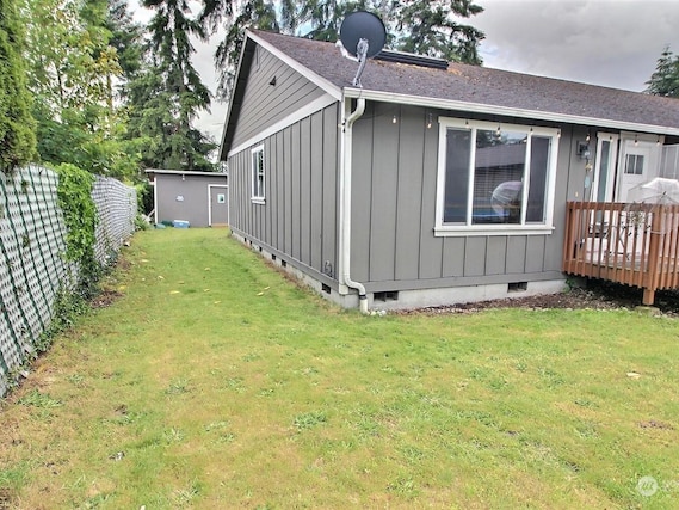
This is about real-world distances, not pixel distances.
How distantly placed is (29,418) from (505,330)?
4.25 meters

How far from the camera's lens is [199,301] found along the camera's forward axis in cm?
584

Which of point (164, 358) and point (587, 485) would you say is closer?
point (587, 485)

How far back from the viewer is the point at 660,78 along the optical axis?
23.3 m

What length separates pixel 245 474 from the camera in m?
2.24

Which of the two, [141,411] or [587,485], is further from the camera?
[141,411]

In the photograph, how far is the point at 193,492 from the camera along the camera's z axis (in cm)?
212

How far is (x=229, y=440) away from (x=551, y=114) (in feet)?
17.9

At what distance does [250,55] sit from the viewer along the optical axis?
10.1 m

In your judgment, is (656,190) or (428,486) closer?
(428,486)

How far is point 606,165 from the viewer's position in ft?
21.5

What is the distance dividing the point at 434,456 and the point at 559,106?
581 cm

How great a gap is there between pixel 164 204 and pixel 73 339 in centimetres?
1634

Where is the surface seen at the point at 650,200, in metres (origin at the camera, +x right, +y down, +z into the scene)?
(4.13, -0.73, 5.58)

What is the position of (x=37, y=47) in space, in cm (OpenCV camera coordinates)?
(-483, -333, 713)

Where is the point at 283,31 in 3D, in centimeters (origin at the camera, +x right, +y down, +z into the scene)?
(-291, -1168, 2277)

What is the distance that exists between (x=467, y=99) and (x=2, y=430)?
549 centimetres

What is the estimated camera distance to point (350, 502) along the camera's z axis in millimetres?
2046

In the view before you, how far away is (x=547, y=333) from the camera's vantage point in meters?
4.61

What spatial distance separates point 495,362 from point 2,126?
4331mm

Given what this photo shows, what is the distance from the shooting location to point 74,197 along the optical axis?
526cm

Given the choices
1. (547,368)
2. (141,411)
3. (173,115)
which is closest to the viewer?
(141,411)

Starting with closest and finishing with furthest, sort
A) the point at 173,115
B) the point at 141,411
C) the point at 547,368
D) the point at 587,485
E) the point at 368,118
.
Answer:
the point at 587,485 → the point at 141,411 → the point at 547,368 → the point at 368,118 → the point at 173,115
